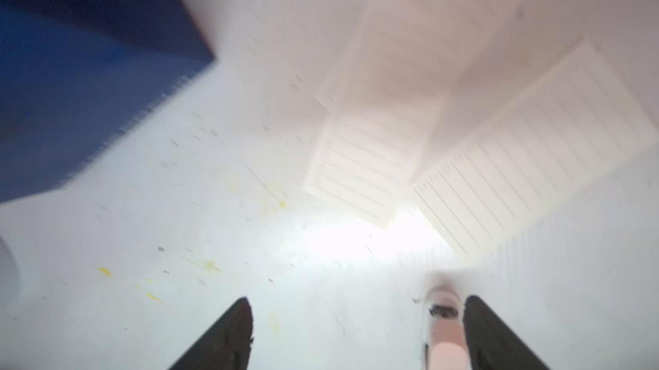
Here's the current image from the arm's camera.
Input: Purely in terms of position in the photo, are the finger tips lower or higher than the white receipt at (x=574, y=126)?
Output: Lower.
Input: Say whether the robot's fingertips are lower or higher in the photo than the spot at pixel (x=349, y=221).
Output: Lower.
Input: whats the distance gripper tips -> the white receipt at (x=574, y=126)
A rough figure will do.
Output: 0.17 meters.
